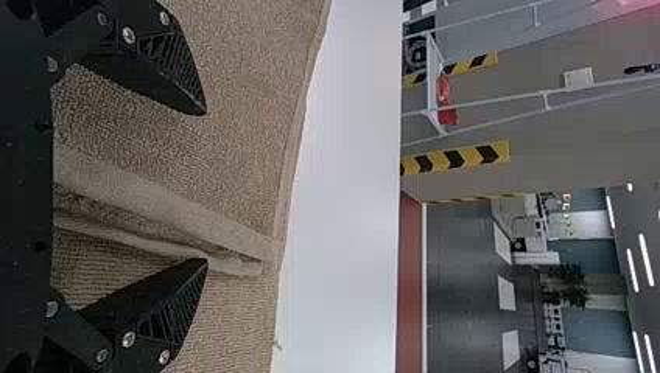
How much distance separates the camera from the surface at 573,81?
Depth: 1.77 meters.
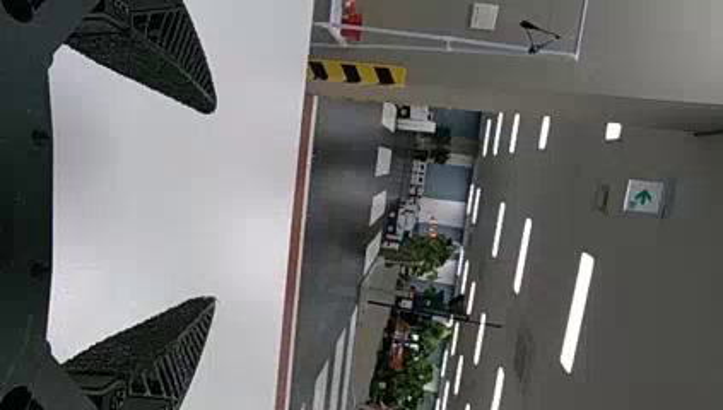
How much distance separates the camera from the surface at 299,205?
Depth: 3.07 meters.
